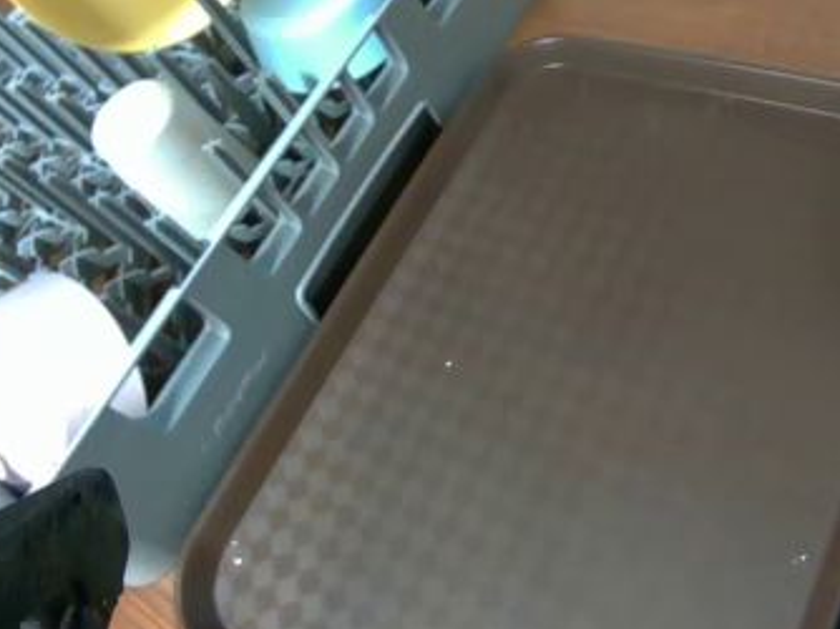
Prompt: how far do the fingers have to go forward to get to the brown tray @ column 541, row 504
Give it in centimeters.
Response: 23.1

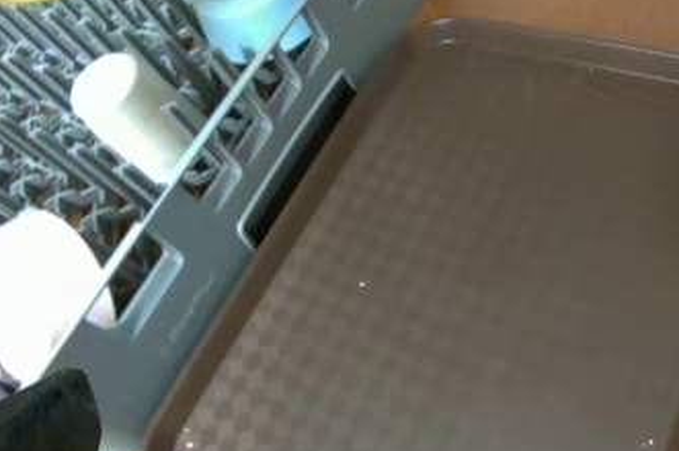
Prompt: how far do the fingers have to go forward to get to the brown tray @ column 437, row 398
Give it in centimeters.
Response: 23.1

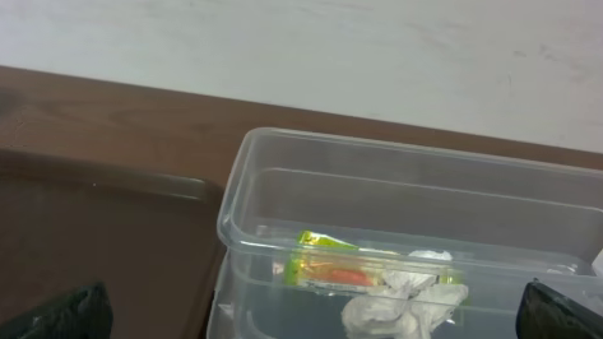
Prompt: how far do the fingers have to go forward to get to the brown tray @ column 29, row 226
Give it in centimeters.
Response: 20.8

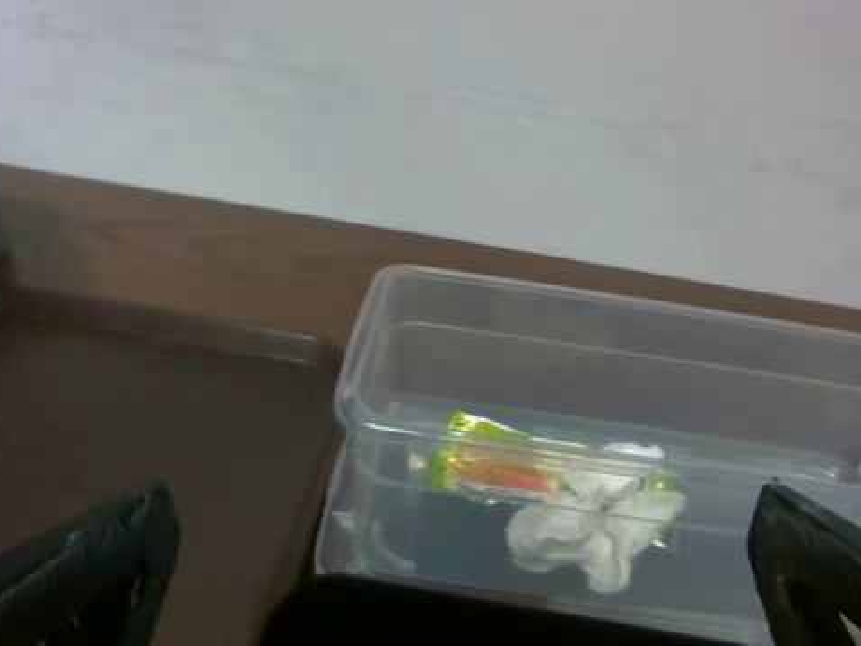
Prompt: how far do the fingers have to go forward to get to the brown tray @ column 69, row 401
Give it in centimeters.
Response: 20.6

